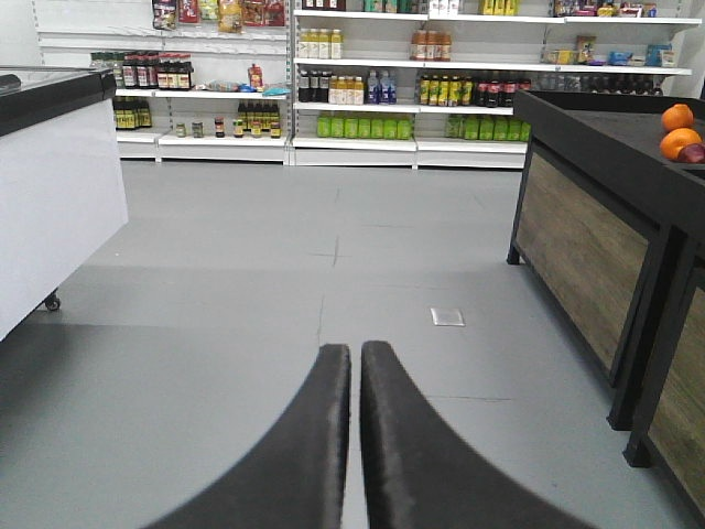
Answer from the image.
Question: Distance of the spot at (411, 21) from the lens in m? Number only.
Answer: 3.98

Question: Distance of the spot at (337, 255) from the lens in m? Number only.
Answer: 2.55

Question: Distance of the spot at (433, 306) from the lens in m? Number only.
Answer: 2.12

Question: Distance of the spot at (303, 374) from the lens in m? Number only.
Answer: 1.71

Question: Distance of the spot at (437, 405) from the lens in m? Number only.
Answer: 1.59

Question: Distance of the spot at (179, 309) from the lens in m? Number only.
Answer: 2.05

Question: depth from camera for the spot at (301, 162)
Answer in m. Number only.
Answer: 4.00

